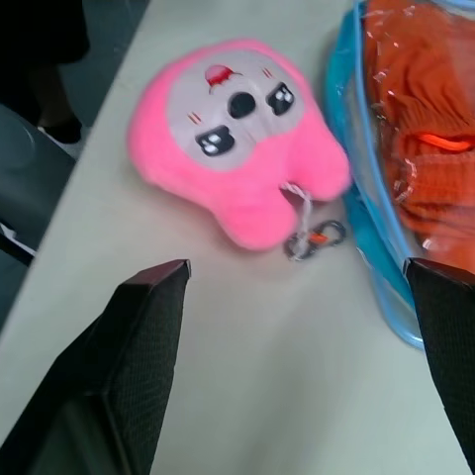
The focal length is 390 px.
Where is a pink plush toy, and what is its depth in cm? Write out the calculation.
Position in the image: (229, 131)
Opposite edges: (171, 64), (296, 214)
Size in pixels = sqrt((296 - 171)^2 + (214 - 64)^2) = 195 px
Actual size: about 8.8 cm
Distance = focal length * actual size / size in pixels = 390 * 8.8 / 195 = 17.6 cm
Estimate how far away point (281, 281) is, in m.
0.183
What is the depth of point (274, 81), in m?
0.180
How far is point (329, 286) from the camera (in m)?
0.185
